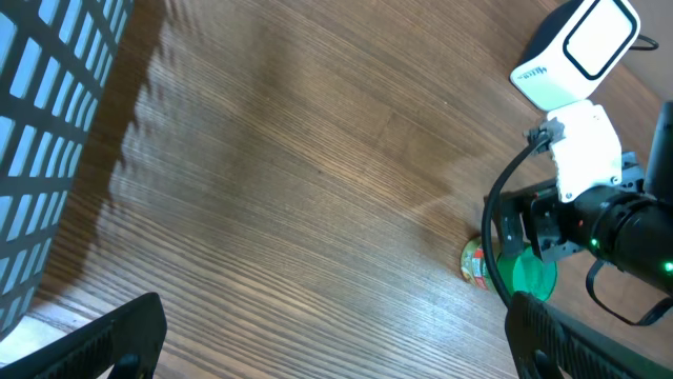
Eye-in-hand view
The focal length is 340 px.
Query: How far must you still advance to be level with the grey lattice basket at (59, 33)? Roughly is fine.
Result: 12 cm
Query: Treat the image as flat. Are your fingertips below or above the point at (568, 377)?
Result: Above
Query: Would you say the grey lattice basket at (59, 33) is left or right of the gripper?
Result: Left
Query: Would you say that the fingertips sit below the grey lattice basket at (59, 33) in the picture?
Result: Yes
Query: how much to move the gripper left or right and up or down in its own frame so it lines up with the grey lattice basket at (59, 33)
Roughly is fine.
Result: Left by 14 cm, up by 7 cm
